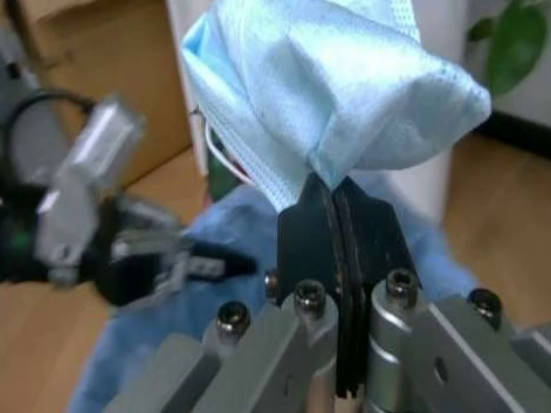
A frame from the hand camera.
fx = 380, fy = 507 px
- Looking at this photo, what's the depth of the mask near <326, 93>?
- 12.1cm
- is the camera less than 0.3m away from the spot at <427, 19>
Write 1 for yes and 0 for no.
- 0
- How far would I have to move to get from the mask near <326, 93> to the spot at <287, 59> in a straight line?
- 1.7cm
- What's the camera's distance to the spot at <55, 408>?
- 65.2cm
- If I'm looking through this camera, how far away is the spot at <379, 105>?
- 11.6cm
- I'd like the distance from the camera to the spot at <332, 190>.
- 13.3cm
